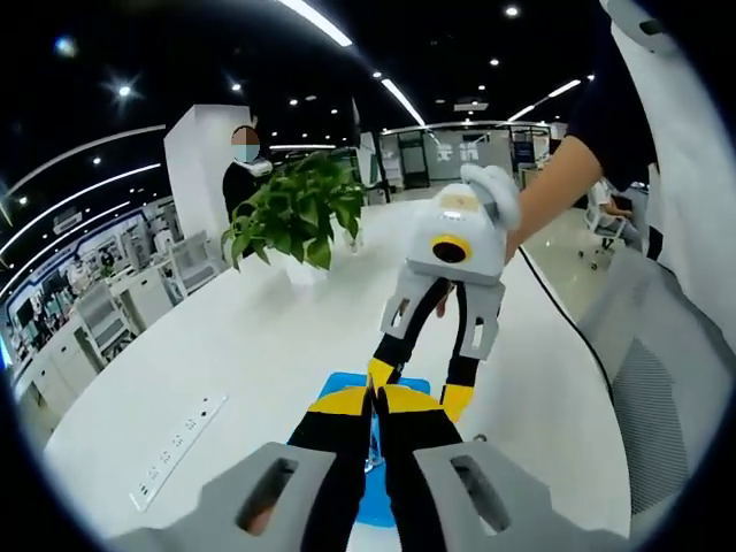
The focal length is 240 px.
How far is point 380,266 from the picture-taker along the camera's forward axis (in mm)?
689

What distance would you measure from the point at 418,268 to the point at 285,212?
0.41m

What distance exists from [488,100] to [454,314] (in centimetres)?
608.9

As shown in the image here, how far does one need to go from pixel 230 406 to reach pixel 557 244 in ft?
11.70

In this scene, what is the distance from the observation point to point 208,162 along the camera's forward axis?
2320 mm

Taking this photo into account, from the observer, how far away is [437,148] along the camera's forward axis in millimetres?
5103

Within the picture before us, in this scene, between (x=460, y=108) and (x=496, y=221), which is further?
(x=460, y=108)

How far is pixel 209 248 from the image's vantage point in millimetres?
2235

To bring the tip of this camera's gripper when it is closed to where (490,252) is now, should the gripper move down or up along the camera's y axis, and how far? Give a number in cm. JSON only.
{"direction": "up", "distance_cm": 7.5}

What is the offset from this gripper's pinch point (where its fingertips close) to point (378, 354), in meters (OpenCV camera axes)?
(0.001, 0.004, 0.072)

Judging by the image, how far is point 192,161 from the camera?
2230 millimetres

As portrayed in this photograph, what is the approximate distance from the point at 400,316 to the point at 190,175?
11.563ft

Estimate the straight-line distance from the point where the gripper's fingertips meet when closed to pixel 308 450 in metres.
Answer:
0.07

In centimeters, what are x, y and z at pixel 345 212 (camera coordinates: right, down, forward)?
(-6.5, -15.2, 55.7)

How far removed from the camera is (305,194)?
0.50 meters

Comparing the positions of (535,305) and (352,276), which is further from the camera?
(352,276)

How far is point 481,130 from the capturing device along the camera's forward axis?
467.3 centimetres

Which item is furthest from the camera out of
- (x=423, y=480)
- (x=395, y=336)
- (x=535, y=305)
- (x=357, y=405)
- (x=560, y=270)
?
(x=560, y=270)

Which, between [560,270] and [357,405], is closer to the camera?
[357,405]

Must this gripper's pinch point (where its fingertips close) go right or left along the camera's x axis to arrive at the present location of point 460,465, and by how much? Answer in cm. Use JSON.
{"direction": "right", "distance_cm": 2.1}

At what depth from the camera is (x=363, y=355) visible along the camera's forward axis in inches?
14.77

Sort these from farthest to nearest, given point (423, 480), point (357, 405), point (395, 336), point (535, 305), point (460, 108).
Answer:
point (460, 108), point (535, 305), point (395, 336), point (357, 405), point (423, 480)

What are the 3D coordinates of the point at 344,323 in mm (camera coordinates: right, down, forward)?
(-56, 92, 466)

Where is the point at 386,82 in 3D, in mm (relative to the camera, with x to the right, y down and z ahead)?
(234, -3260, 3115)

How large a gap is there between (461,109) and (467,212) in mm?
6343

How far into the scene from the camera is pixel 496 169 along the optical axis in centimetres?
14.2

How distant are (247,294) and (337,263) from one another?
303 millimetres
